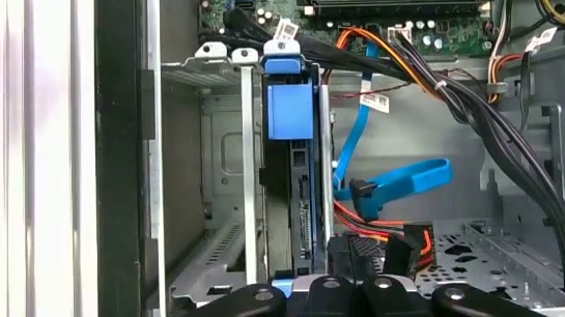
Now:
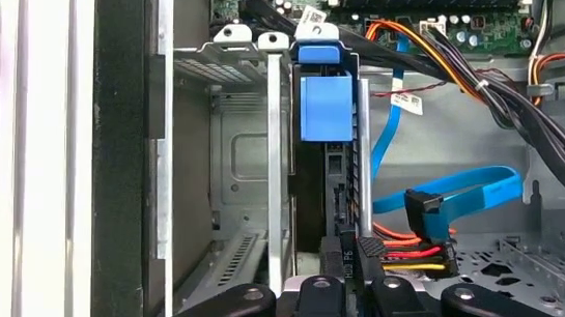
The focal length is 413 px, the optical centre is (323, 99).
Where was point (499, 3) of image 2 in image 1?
[460, 9]
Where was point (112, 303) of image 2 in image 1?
[115, 274]
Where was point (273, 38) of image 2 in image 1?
[244, 53]
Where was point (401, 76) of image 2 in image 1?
[370, 78]
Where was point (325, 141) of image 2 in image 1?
[289, 139]
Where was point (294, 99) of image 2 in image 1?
[264, 105]
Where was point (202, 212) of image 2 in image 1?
[194, 203]
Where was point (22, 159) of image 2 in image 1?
[31, 158]
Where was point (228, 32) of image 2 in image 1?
[207, 49]
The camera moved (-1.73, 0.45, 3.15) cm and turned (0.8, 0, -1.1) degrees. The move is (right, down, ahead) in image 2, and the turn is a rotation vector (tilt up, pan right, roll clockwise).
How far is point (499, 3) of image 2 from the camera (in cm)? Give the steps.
In image 1: (460, 9)
Lens distortion: small
Corrected for the turn = (460, 9) rotated by (-0.8, 0, 1.1) degrees = (461, 18)
Parallax in x = 461 - 499 = -38 px
Pixels from centre = 461 - 323 = 138 px
Depth = (focal length * move right - pixels from centre * move ahead) / parallax = (413 * (-1.73) - 138 * 3.15) / (-38) = (-714.49 - 434.7) / (-38) = -1149.19 / (-38) = 30.2 cm
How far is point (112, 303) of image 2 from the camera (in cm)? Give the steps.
In image 1: (115, 274)
Lens distortion: small
Corrected for the turn = (115, 274) rotated by (-0.8, 0, 1.1) degrees = (110, 277)
Parallax in y = 277 - 303 = -26 px
Pixels from centre = 277 - 99 = 178 px
Depth = (focal length * move down - pixels from centre * move ahead) / parallax = (413 * 0.45 - 178 * 3.15) / (-26) = (185.85 - 560.7) / (-26) = -374.85 / (-26) = 14.4 cm
